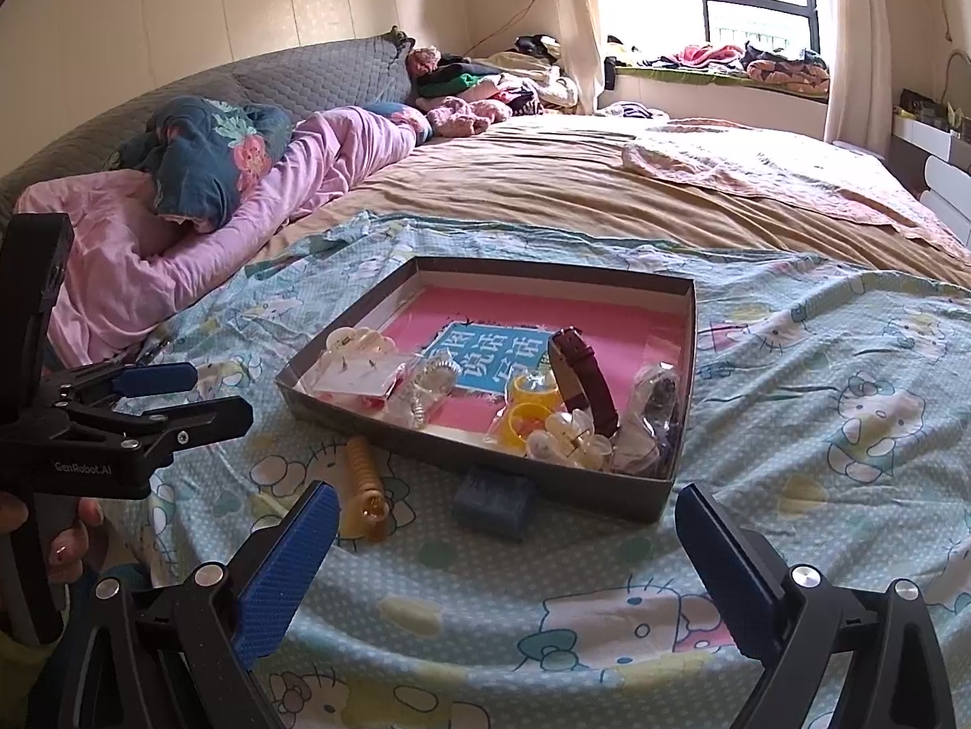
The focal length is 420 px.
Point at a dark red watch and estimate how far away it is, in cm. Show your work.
Position in the image: (583, 380)
Opposite edges: (560, 330), (602, 435)
Size in the image = √((602 − 560)² + (435 − 330)²) = 113 px
Real size ≈ 6.8 cm
Distance from the camera = focal length × real size ÷ size in the image = 420 × 6.8 ÷ 113 = 25.3 cm
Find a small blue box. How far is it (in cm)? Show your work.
Position in the image: (496, 503)
Opposite edges: (456, 491), (531, 514)
Size in the image = √((531 − 456)² + (514 − 491)²) = 78 px
Real size ≈ 4.4 cm
Distance from the camera = focal length × real size ÷ size in the image = 420 × 4.4 ÷ 78 = 23.7 cm
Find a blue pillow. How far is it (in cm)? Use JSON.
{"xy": [211, 148], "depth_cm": 50.4}
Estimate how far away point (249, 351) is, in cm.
43.1
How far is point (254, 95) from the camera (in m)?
1.152
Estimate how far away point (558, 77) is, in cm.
196.5
